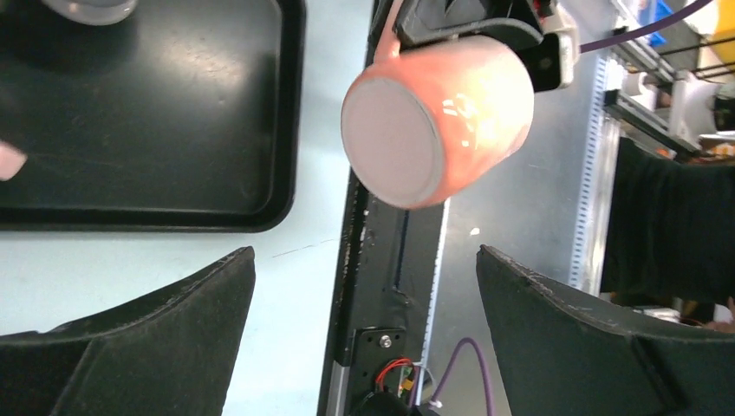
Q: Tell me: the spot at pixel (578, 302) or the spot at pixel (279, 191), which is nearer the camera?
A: The spot at pixel (578, 302).
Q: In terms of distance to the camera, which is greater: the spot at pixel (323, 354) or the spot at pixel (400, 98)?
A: The spot at pixel (323, 354).
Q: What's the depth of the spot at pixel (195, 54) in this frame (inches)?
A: 12.5 inches.
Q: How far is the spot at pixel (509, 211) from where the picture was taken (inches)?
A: 22.4 inches.
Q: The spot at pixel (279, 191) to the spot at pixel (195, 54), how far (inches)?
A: 5.4 inches.
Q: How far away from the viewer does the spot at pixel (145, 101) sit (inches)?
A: 11.7 inches.
